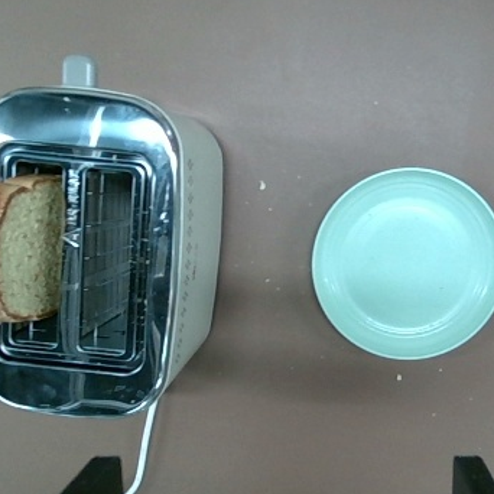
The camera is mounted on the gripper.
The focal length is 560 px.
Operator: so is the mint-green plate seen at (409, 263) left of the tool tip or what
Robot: Nope
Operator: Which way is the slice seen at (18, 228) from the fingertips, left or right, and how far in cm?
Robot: Left 20.3 centimetres
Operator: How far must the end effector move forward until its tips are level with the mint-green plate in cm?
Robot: 42.6 centimetres
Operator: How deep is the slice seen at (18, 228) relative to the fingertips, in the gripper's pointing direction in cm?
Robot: 22.6 centimetres
